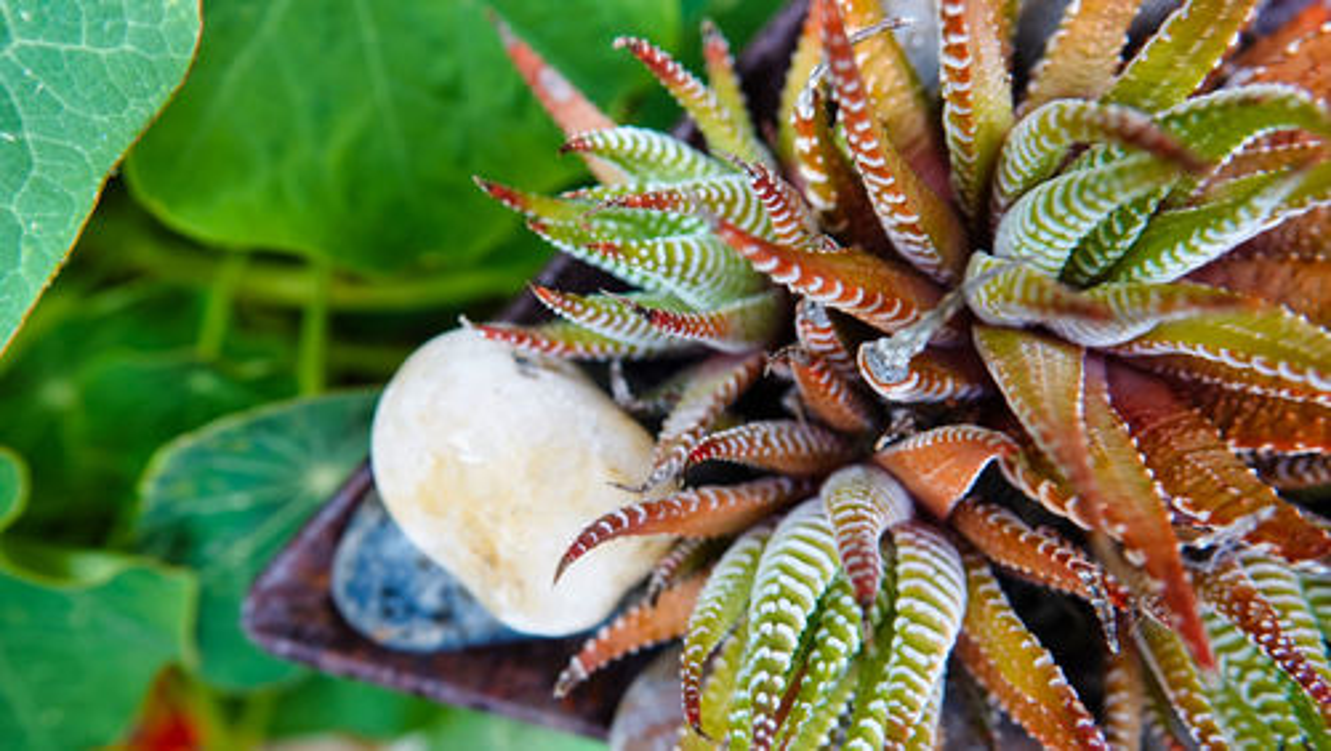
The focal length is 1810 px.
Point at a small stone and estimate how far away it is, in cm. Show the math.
Location: (512, 478)
Endpoints: (413, 355), (613, 608)
Size in the image = √((613 − 413)² + (608 − 355)²) = 323 px
Real size ≈ 4.2 cm
Depth = focal length × real size / size in the image = 1810 × 4.2 / 323 = 23.5 cm
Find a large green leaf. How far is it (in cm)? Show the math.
Location: (246, 509)
Endpoints: (203, 675), (299, 400)
Size in the image = √((299 − 203)² + (675 − 400)²) = 291 px
Real size ≈ 4.8 cm
Depth = focal length × real size / size in the image = 1810 × 4.8 / 291 = 29.9 cm
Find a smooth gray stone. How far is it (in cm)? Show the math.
Location: (405, 592)
Endpoints: (339, 541), (501, 643)
Size in the image = √((501 − 339)² + (643 − 541)²) = 191 px
Real size ≈ 2.7 cm
Depth = focal length × real size / size in the image = 1810 × 2.7 / 191 = 25.6 cm
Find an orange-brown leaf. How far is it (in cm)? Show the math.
Location: (1138, 512)
Endpoints: (1087, 360), (1204, 667)
Size in the image = √((1204 − 1087)² + (667 − 360)²) = 329 px
Real size ≈ 3.5 cm
Depth = focal length × real size / size in the image = 1810 × 3.5 / 329 = 19.3 cm
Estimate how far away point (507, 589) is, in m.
0.240
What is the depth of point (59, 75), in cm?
22.7
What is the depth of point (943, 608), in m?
0.211
